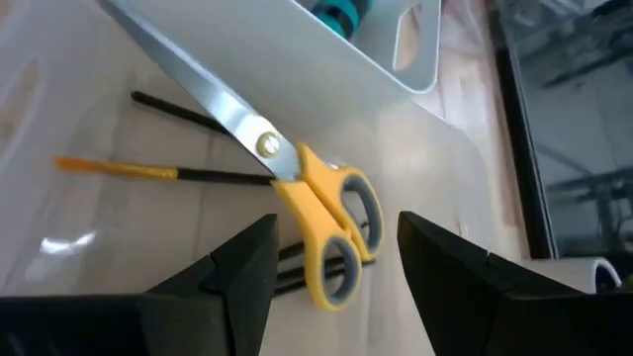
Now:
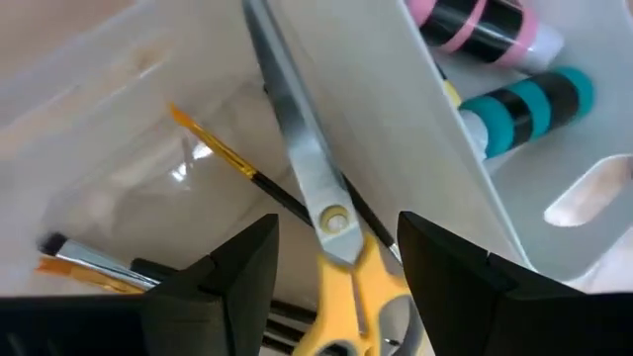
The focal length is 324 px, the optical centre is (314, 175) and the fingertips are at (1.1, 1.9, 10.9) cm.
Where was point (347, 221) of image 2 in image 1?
[277, 139]
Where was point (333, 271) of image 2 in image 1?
[294, 186]
